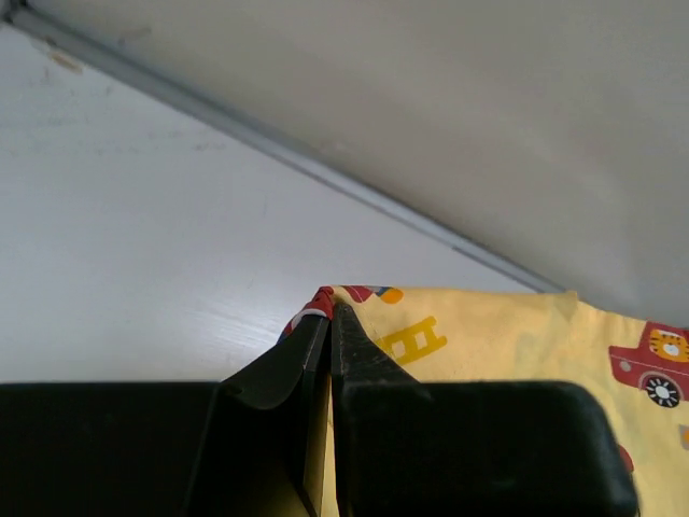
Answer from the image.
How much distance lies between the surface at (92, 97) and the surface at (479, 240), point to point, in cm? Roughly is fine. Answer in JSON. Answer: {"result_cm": 54}
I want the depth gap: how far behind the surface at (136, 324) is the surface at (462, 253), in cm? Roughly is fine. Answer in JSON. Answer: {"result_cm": 25}
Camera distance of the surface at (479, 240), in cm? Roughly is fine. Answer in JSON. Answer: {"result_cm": 66}
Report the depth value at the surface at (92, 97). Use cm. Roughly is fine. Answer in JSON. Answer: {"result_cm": 43}
